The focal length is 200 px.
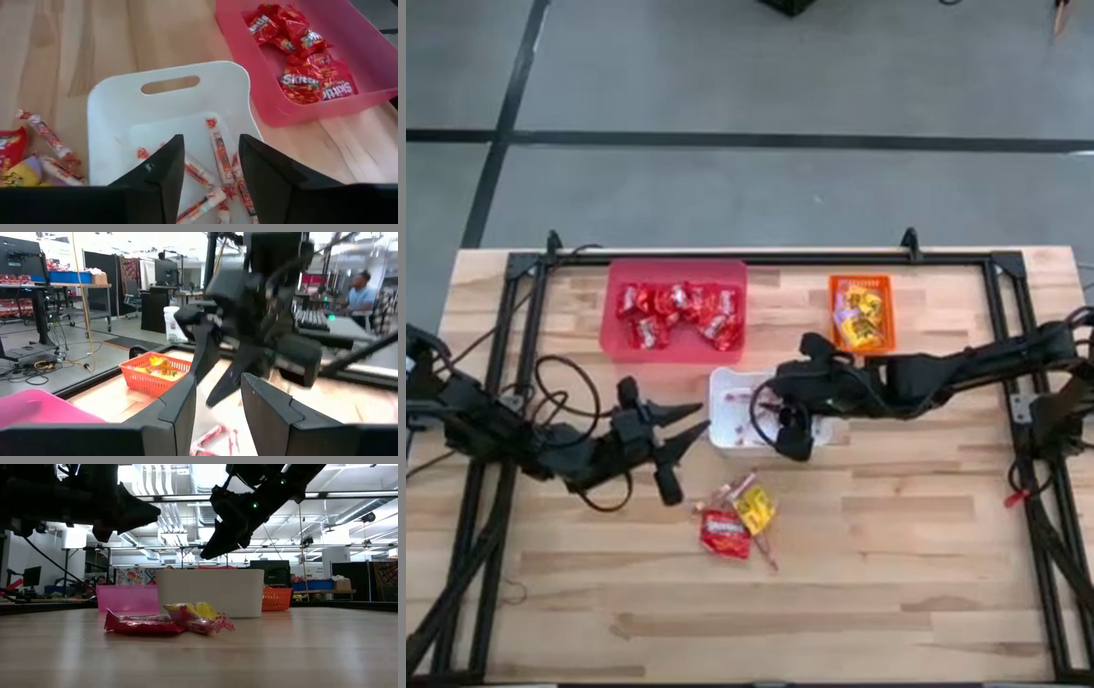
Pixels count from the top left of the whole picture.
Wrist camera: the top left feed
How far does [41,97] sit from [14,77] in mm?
50

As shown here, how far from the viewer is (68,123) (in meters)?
0.227

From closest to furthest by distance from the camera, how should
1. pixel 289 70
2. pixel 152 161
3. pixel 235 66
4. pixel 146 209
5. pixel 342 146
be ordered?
pixel 146 209
pixel 152 161
pixel 235 66
pixel 342 146
pixel 289 70

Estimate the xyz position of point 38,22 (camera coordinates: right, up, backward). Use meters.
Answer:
(-0.243, 0.134, -0.305)

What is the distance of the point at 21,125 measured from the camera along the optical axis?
0.721 feet

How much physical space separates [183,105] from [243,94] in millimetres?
67

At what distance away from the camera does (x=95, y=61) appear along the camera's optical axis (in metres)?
0.277

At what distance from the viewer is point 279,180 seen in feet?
0.218

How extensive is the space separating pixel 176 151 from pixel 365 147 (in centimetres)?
27.9

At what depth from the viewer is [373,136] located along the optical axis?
261 millimetres

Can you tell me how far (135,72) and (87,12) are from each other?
0.515ft

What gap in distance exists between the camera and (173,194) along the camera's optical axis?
7.5 cm

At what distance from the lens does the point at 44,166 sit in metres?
0.190

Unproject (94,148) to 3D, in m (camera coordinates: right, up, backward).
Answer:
(-0.071, -0.026, -0.138)

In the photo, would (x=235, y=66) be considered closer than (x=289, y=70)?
Yes

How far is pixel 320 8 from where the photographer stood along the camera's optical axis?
346 millimetres

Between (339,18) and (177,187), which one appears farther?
(339,18)

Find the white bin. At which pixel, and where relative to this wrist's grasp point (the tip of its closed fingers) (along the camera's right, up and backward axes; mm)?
(118, 93), offset (-81, 34, -70)
